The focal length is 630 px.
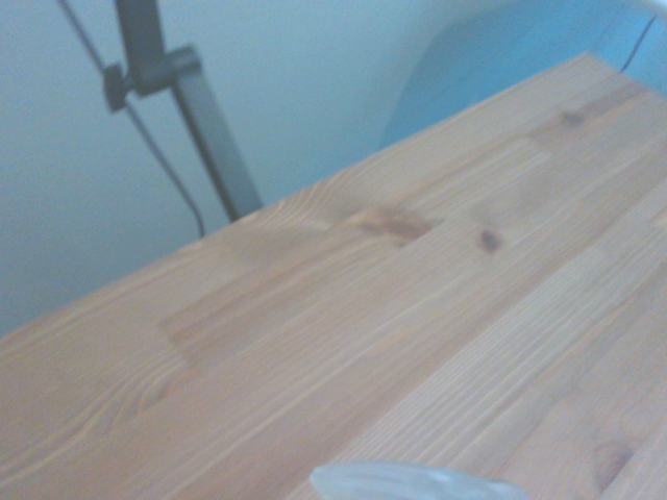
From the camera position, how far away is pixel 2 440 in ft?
1.040

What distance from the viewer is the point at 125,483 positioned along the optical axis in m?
0.309

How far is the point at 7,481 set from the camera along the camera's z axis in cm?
30.2
